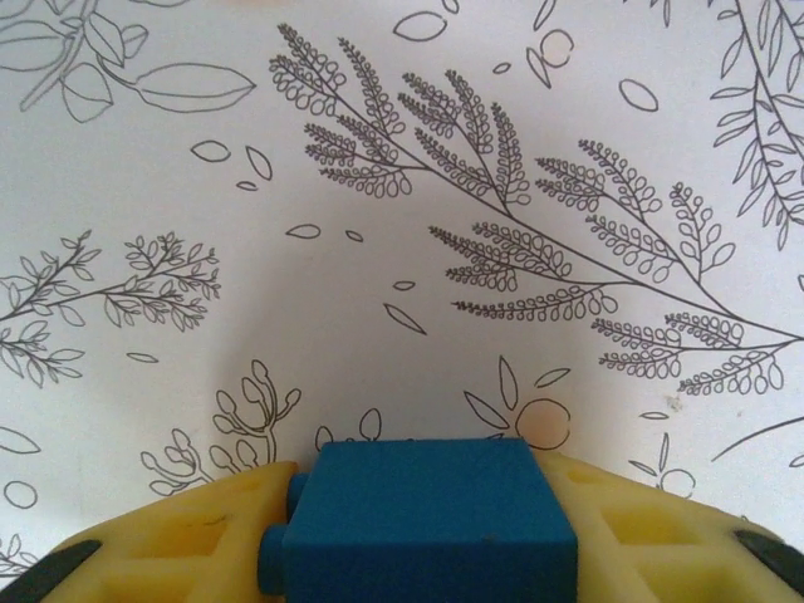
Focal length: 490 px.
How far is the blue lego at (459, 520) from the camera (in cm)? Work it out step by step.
Actual span ≈ 3.9 cm
Edges: (289, 520), (567, 520)
Apparent span = 567 - 289 = 278 px
Distance = focal length × actual span / apparent span = 490 × 3.9 / 278 = 6.9 cm
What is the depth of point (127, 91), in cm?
8.5
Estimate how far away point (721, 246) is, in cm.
8.8
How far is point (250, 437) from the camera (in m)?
0.09
